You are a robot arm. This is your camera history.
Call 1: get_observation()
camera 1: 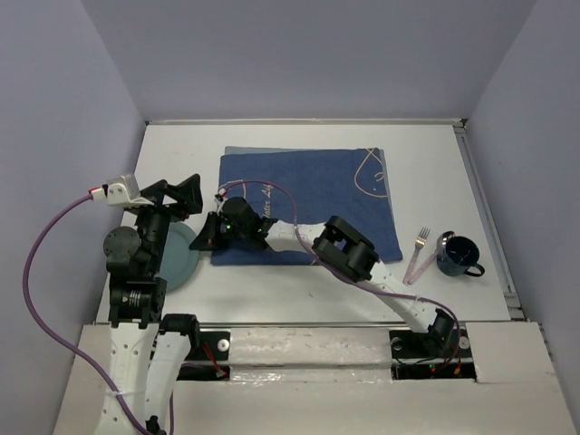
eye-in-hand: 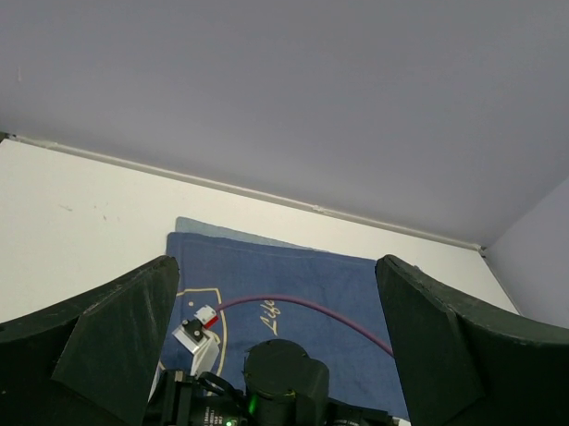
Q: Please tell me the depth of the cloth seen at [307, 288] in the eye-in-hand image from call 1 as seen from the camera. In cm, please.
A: 61.2 centimetres.
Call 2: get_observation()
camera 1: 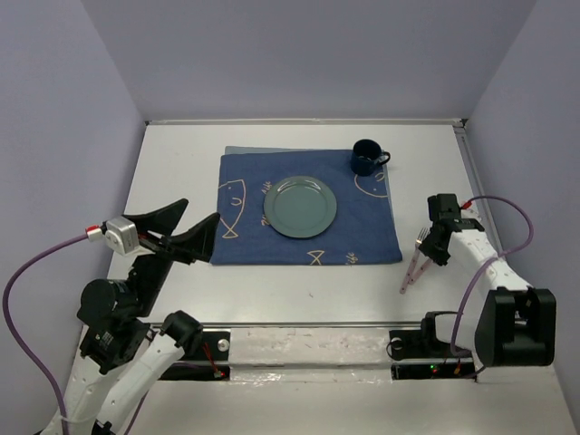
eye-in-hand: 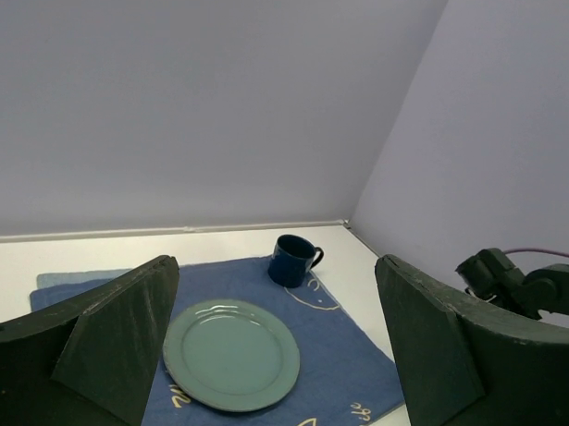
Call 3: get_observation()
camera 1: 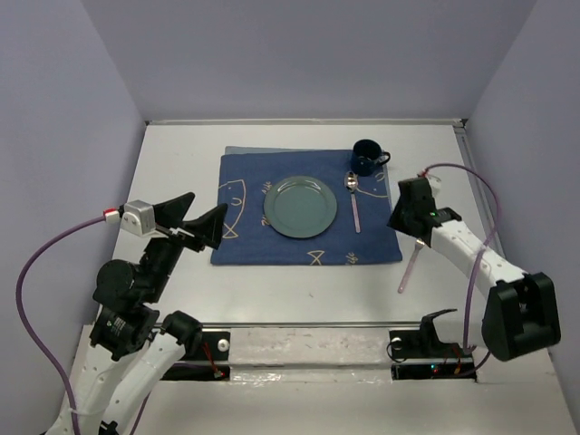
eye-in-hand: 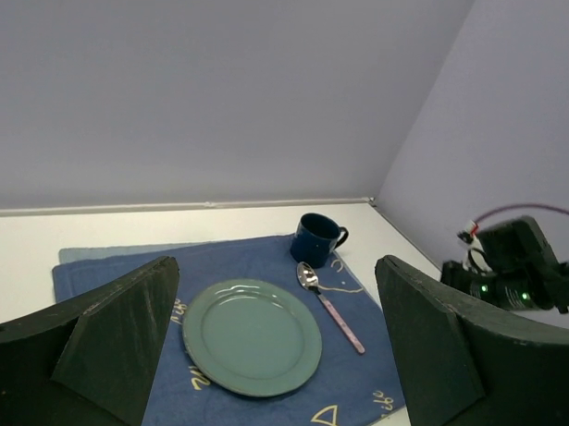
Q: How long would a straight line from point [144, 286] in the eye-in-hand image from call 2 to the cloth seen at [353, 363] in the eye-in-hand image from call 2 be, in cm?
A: 59.6 centimetres
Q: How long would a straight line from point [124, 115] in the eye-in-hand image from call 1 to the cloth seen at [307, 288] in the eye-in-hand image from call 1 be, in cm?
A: It's about 43.8 centimetres.
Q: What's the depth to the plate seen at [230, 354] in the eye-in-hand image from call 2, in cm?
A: 57.1 centimetres or so.
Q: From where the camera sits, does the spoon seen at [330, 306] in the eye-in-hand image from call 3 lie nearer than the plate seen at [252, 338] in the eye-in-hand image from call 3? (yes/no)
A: no
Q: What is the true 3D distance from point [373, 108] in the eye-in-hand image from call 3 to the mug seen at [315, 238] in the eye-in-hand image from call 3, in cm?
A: The distance is about 40.7 centimetres.
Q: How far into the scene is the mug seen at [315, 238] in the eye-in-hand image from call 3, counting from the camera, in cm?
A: Depth: 71.5 centimetres.
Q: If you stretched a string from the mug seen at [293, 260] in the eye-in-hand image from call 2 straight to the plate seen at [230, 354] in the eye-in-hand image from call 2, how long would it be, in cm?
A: I get 24.0 centimetres.
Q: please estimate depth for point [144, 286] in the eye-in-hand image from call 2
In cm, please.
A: I'd say 11.8 centimetres.
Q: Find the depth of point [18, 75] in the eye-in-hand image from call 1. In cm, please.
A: It's 57.2 centimetres away.
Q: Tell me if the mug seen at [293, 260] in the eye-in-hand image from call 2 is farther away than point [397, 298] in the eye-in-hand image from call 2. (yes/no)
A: yes
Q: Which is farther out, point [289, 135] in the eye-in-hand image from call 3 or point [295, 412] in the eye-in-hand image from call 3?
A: Point [289, 135] in the eye-in-hand image from call 3 lies farther out.
